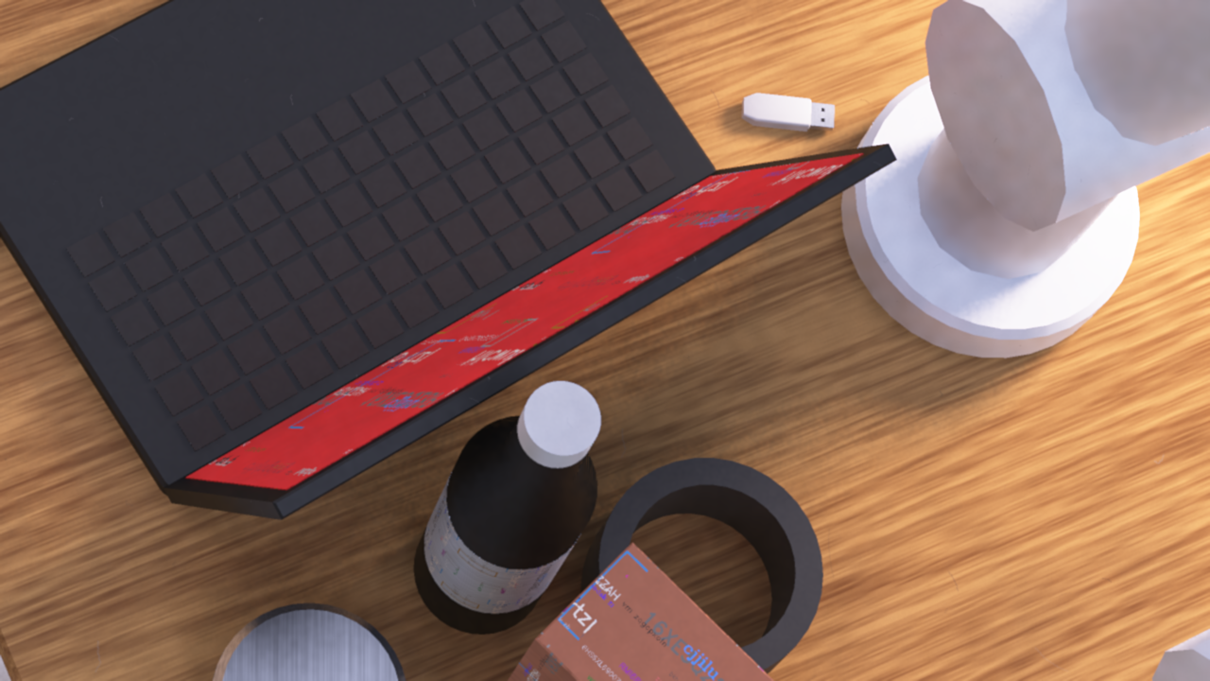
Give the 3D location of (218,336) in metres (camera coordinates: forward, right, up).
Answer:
(1.475, -0.174, 0.002)

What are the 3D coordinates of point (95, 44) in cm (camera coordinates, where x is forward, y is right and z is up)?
(150.9, -23.5, 13.6)

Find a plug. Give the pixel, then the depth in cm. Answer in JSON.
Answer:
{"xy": [787, 113], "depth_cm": 156.4}

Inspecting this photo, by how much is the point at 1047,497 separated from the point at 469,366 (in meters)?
0.33

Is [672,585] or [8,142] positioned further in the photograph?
[8,142]

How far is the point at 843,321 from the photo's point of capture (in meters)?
1.54

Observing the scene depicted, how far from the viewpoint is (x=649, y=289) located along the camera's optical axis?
4.368 feet

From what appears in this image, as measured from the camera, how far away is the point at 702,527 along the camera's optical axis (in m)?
1.50

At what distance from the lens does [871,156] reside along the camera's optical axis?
4.486ft

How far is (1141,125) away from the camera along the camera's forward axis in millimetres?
1324

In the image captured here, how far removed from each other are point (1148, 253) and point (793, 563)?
262 millimetres

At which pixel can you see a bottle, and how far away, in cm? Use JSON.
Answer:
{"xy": [510, 513], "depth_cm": 131.5}

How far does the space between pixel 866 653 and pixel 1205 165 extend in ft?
1.01

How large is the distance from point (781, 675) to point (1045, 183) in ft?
0.89

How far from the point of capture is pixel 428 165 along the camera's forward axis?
4.981ft

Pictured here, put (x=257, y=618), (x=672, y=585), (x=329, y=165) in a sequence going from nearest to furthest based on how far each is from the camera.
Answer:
1. (x=672, y=585)
2. (x=257, y=618)
3. (x=329, y=165)

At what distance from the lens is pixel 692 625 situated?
1271mm

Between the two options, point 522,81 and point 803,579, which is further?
point 522,81

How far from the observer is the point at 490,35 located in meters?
1.55
